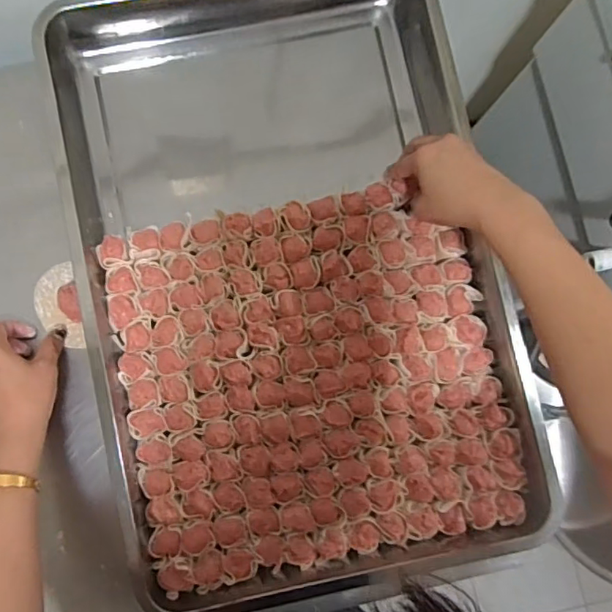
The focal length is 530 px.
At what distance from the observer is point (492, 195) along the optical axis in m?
0.440

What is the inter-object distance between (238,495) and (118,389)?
149 mm

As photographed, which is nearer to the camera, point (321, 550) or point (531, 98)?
point (321, 550)

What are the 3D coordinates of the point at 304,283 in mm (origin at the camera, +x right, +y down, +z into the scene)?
(-4, -19, 514)

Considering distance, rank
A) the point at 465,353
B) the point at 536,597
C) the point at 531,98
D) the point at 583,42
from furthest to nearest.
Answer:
the point at 536,597
the point at 531,98
the point at 583,42
the point at 465,353

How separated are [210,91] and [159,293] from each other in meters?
0.469

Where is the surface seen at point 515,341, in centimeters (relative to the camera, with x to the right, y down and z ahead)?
(19.1, 3.6, 50.9)

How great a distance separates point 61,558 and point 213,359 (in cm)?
24.0

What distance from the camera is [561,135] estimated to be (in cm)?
66.1

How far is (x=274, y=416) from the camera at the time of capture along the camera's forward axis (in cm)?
48.4

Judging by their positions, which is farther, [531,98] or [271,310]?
[531,98]

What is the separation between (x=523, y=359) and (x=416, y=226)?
0.525ft

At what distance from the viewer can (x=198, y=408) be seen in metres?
0.477

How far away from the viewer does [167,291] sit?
19.52 inches

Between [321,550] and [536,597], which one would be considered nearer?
[321,550]

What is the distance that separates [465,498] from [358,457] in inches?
4.12

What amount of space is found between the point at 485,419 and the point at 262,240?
27.2 cm

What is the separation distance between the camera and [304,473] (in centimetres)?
48.4

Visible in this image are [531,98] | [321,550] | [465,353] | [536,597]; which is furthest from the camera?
[536,597]

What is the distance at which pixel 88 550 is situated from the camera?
473mm

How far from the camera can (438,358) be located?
1.697ft

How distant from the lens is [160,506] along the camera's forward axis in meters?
0.446

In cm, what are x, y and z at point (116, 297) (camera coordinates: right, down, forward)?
(-18.0, -0.7, 48.1)
